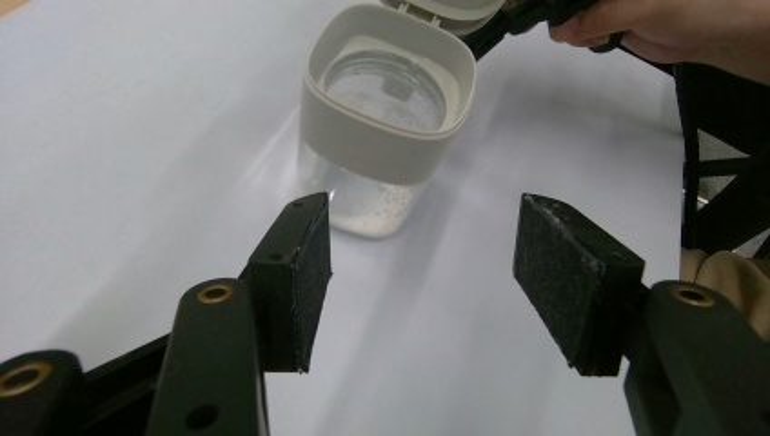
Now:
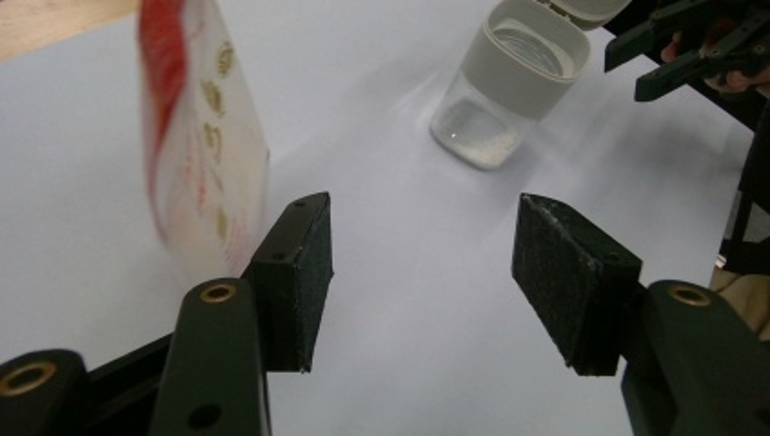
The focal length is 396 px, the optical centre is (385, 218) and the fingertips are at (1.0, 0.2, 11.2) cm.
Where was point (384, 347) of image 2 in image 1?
out of view
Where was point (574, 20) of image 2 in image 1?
[446, 23]
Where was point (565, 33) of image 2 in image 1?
[438, 43]
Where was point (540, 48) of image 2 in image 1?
[410, 67]
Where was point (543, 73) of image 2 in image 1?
[410, 132]
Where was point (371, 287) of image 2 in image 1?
out of view
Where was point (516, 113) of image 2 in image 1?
[391, 183]
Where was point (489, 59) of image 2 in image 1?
[330, 123]
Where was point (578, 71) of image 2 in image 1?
[464, 103]
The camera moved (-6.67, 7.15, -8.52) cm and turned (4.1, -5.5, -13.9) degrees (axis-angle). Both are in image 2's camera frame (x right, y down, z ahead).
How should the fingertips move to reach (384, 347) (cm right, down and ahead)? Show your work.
Match in image 1: out of view, so can't triangulate
Depth by eye ≈ 24.3 cm
Right of the camera = (x − centre x) × depth ÷ focal length = (384 − 385) × 24.3 ÷ 396 = -0.1 cm
Down from the camera = (y − centre y) × depth ÷ focal length = (347 − 218) × 24.3 ÷ 396 = 7.9 cm
Offset = (right, down, depth) − fingertips = (-0.1, 7.9, 24.3) − (1.0, 0.2, 11.2) = (-1.1, 7.7, 13.1) cm
Between the fingers? no
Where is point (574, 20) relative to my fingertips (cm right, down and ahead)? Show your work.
Match in image 1: (446, 23)
Lens distortion: small
Without the rotation = (446, 23) rotated by (-4.1, 5.5, 13.9) degrees = (525, 77)
Parallax in y = 77 − 20 = 57 px
Pixels from centre = 77 − 218 = -141 px
Depth = (focal length × move down − pixels from centre × move ahead) ÷ parallax = (396 × 7.15 − (-141) × (-8.52)) ÷ 57 = (2831.4 − 1201.32) ÷ 57 = 1630.08 ÷ 57 = 28.6 cm
Right of the camera ≈ 13.9 cm
Down from the camera ≈ -14.4 cm
Offset = (right, down, depth) − fingertips = (13.9, -14.4, 28.6) − (1.0, 0.2, 11.2) = (12.9, -14.6, 17.4) cm
Between the fingers? no
